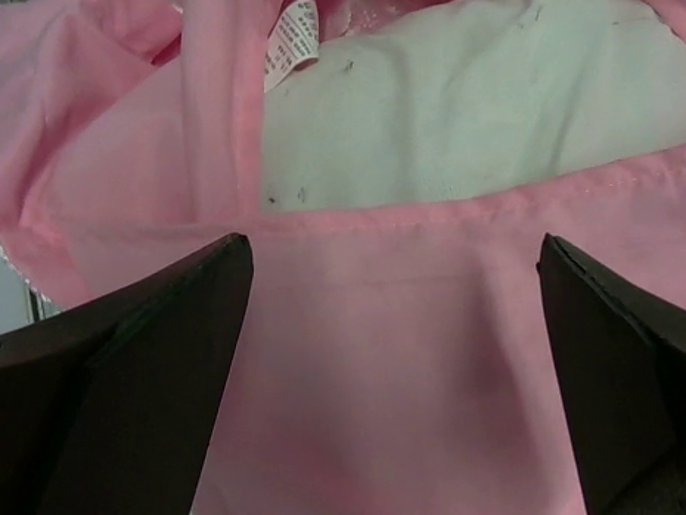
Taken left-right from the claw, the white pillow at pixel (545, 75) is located 55 millimetres to the right.
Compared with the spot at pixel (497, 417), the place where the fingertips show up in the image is higher.
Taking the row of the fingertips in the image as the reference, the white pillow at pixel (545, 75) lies above it.
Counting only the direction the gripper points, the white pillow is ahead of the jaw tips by 94 millimetres.
